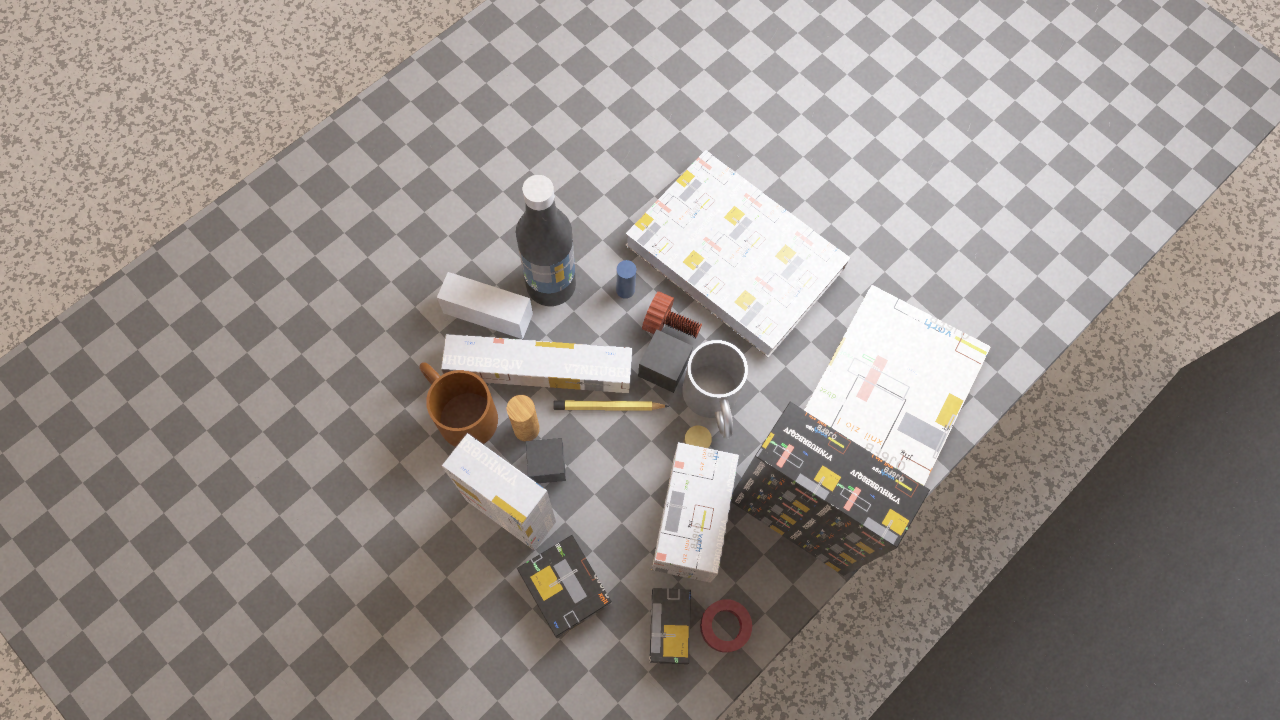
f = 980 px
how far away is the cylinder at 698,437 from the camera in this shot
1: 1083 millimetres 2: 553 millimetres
1
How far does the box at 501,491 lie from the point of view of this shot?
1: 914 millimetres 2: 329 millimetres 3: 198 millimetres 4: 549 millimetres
1
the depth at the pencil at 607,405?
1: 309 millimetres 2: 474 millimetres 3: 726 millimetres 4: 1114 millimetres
4
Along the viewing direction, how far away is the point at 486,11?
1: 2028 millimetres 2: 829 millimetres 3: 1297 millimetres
3
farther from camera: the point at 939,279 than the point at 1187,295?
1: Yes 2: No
2
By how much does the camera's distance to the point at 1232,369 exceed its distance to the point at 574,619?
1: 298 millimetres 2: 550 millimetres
2
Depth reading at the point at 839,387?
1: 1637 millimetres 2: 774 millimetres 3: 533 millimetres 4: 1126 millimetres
4
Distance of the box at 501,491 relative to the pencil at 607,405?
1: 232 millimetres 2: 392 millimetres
1
